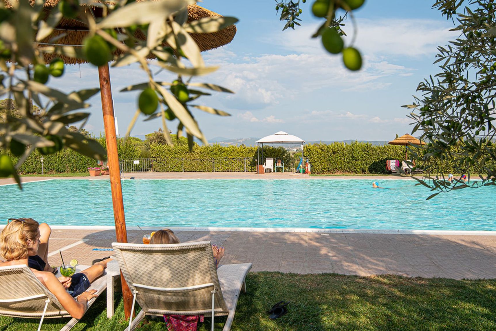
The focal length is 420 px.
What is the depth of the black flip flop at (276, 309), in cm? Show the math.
Opposite edges: (268, 315), (288, 303)
Physical span ≈ 25.8 cm
Span in the image = √((288 - 268)² + (315 - 303)²) = 23 px
Depth = focal length · physical span / span in the image = 420 · 25.8 / 23 = 471.1 cm
